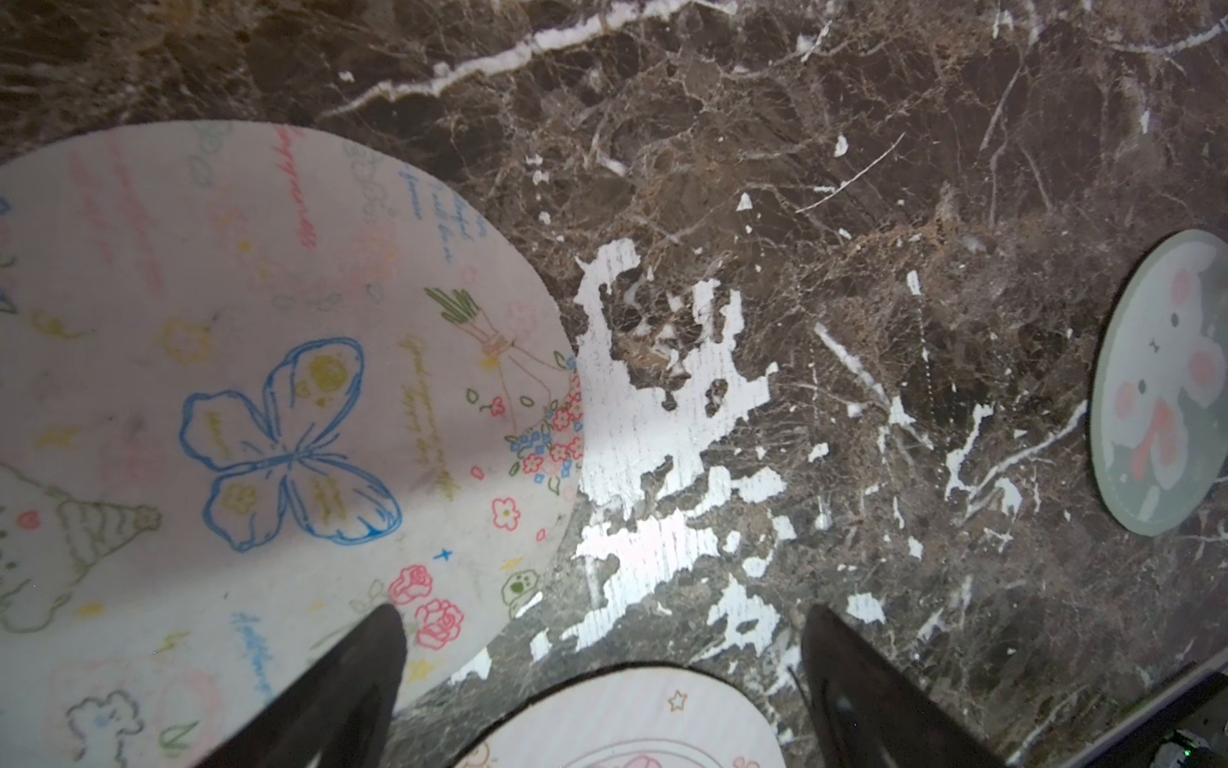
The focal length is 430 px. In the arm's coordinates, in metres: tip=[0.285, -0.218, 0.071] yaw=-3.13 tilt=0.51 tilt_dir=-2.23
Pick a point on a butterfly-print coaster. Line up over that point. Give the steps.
Butterfly-print coaster: at (265, 399)
Spot straight below the gripper: (549, 522)
Gap right in the image: about -0.081 m
Gap up in the image: about 0.044 m
Image right, in the arm's axes = (cos(yaw), sin(yaw)) = (cos(-3.13), sin(-3.13)) = (-1.000, -0.012)
Image up, in the arm's axes = (-sin(yaw), cos(yaw)) = (0.012, -1.000)
Move = gap right * image right + gap up * image up = -0.081 * (-1.000, -0.012) + 0.044 * (0.012, -1.000) = (0.082, -0.043) m
Goal = tip + move = (0.285, -0.218) + (0.082, -0.043) = (0.367, -0.261) m
Distance to move = sqrt(0.082^2 + (-0.043)^2) = 0.093 m
Already lined up (within 0.02 m)? 0.093 >= 0.02, so no
